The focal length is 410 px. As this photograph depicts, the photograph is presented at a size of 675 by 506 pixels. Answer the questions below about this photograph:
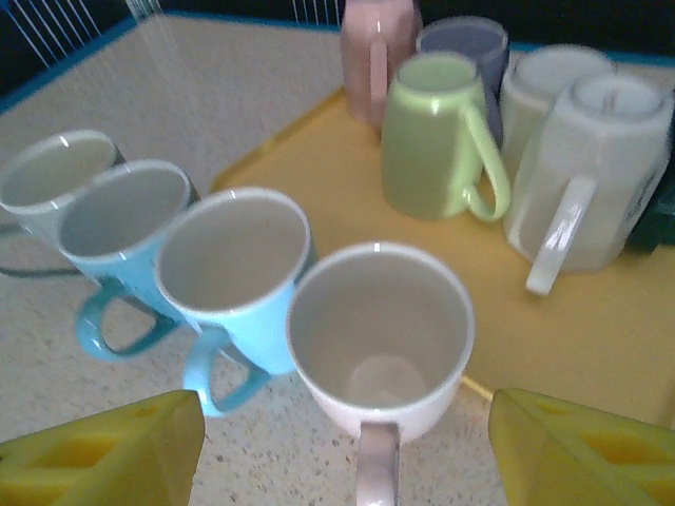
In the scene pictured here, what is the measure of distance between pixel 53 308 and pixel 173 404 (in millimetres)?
328

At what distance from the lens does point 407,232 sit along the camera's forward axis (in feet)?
1.09

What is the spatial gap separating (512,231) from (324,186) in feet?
0.55

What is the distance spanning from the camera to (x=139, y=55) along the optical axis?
61.9cm

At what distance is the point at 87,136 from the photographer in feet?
1.00

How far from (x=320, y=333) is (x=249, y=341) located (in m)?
0.04

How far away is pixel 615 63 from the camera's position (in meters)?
0.46

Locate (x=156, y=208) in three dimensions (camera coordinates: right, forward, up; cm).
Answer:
(-12.8, 28.8, 3.4)

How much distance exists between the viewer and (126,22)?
2.416ft

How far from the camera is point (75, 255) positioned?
22.6cm

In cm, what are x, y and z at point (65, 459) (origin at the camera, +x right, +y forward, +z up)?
(-4.7, 7.0, -3.5)

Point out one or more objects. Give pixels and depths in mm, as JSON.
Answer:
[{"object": "pale pink mug", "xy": [380, 337], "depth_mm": 262}]

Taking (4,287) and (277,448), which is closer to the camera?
(277,448)

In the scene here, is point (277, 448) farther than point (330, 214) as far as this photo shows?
No

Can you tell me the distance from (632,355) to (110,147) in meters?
0.37

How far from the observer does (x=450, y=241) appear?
32.1cm

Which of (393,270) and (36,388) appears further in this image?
(36,388)

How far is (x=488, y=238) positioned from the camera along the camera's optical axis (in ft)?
1.04
